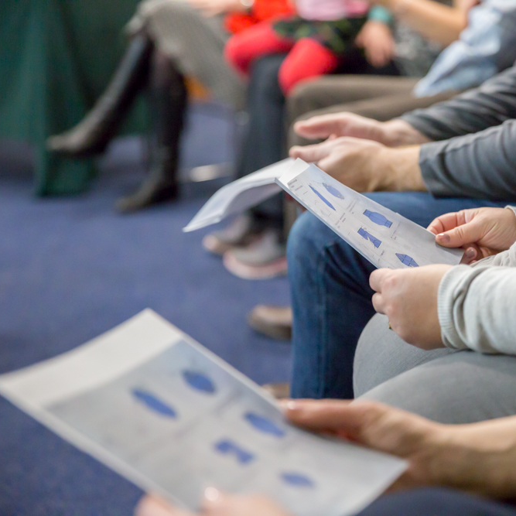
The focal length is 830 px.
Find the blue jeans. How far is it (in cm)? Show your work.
Pixel: (340, 294)
Edges: (292, 396), (395, 192)
Apparent span = sqrt((395 - 292)^2 + (396 - 192)^2) = 229 px
True span: about 36.3 cm
Distance from the camera = focal length * true span / apparent span = 830 * 36.3 / 229 = 131.6 cm
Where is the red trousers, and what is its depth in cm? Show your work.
Pixel: (271, 43)
Edges: (227, 42), (335, 66)
Apparent span = sqrt((335 - 227)^2 + (66 - 42)^2) = 111 px
True span: about 31.1 cm
Distance from the camera = focal length * true span / apparent span = 830 * 31.1 / 111 = 232.5 cm
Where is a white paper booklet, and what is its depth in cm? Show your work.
Pixel: (365, 221)
Edges: (281, 175), (455, 264)
Apparent span = sqrt((455 - 281)^2 + (264 - 175)^2) = 195 px
True span: about 26.7 cm
Distance from the camera = focal length * true span / apparent span = 830 * 26.7 / 195 = 113.6 cm
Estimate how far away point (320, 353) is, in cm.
132.7
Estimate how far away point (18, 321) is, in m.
2.082
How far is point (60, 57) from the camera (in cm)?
301.9
